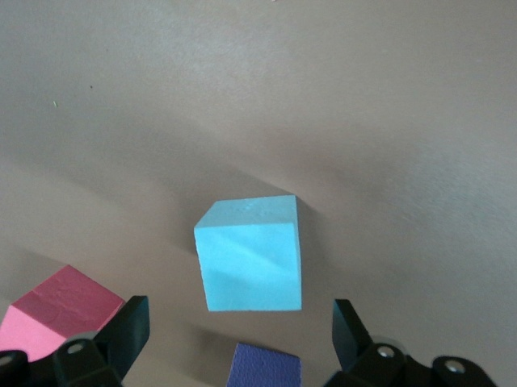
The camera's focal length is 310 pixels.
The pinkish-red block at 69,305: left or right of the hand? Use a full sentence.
In the photo, the pinkish-red block at 69,305 is found to the left of the gripper.
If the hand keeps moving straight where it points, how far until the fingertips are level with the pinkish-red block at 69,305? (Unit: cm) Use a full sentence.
Projected onto the approach axis, the distance from the fingertips to the pinkish-red block at 69,305 comes to 8cm.
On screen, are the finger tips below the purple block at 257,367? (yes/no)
No.
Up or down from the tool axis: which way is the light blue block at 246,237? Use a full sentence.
For pointing at the light blue block at 246,237, the required vertical shift in the tool frame is up.
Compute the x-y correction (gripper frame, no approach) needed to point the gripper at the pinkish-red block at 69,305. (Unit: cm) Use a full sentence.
To line the gripper up with the pinkish-red block at 69,305 in its own frame, it should move 14cm to the left and 3cm down.
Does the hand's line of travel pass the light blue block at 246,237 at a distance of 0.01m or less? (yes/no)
No.
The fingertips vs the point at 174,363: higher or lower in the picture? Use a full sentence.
The fingertips are higher in the picture.
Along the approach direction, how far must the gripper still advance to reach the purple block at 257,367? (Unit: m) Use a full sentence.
For the fingertips to be even with the purple block at 257,367, the arm must advance 0.08m.
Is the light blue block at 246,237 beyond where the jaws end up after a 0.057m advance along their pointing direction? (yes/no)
No.
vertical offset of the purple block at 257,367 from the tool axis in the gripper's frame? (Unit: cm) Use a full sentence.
In the end effector's frame, the vertical correction needed to align with the purple block at 257,367 is 9cm down.
